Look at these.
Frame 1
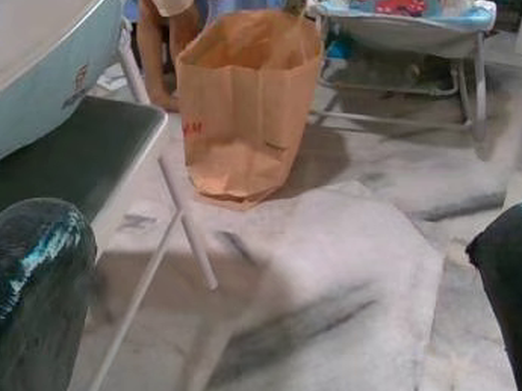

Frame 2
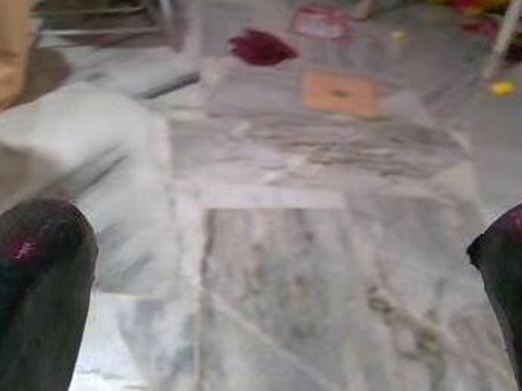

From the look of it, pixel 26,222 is 8 centimeters from the camera.
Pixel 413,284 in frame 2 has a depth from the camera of 122 centimeters.
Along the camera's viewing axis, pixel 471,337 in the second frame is 114 centimeters out.
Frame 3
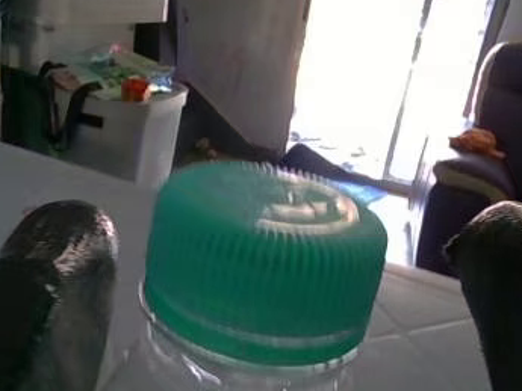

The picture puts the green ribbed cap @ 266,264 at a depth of 8 centimeters.
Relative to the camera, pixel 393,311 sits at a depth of 50 centimeters.
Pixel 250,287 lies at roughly 8 centimeters from the camera.
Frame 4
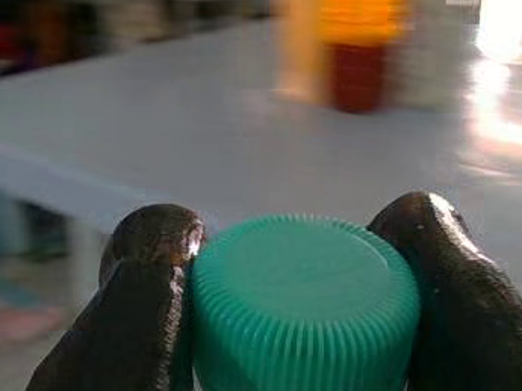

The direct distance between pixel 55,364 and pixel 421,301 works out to 4 centimeters.
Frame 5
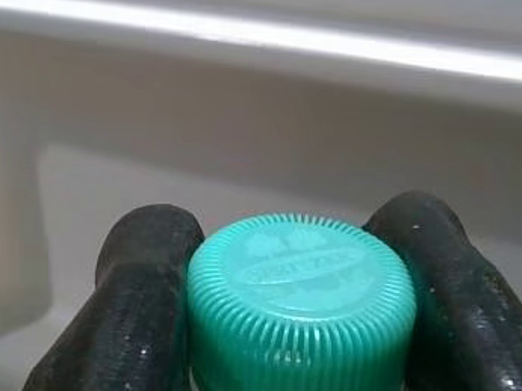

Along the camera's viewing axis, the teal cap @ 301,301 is 7 centimeters out.
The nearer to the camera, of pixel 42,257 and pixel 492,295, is pixel 492,295.
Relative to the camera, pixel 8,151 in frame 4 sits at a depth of 51 centimeters.
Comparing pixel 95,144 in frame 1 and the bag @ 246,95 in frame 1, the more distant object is the bag @ 246,95 in frame 1.
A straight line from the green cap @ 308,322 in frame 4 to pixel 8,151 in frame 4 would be 49 centimeters long.
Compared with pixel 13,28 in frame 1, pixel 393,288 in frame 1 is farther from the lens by 66 centimeters.
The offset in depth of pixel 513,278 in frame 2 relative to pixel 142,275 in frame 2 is -105 centimeters.
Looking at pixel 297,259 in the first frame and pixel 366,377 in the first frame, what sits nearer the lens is pixel 366,377 in the first frame.
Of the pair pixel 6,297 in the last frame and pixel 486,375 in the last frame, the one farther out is pixel 6,297 in the last frame.
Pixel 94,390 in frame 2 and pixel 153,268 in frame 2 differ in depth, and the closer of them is pixel 94,390 in frame 2.
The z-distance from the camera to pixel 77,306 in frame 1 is 9 centimeters.
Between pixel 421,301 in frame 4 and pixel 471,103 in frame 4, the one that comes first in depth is pixel 421,301 in frame 4.
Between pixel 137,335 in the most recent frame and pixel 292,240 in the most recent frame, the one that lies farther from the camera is pixel 292,240 in the most recent frame.
